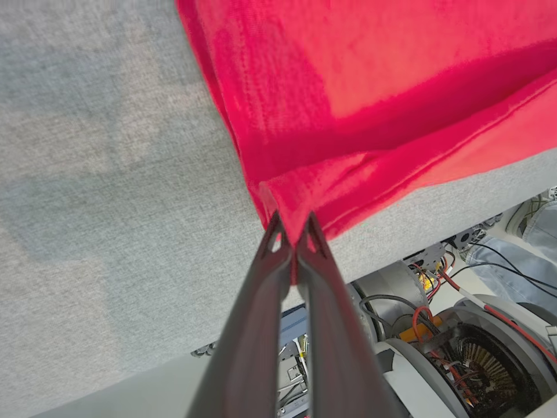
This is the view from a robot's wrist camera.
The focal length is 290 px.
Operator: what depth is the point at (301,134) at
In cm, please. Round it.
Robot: Maybe 14 cm.
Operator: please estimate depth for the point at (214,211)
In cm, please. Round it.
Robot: 15 cm, roughly.
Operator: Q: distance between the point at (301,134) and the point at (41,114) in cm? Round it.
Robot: Around 11 cm.
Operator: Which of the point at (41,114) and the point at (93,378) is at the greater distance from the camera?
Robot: Looks like the point at (93,378).
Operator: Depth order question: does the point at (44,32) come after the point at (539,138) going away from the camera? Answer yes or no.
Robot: No.
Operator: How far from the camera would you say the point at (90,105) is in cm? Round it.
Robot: The depth is 10 cm.
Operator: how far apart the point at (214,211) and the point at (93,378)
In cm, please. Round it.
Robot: Somewhere around 16 cm.
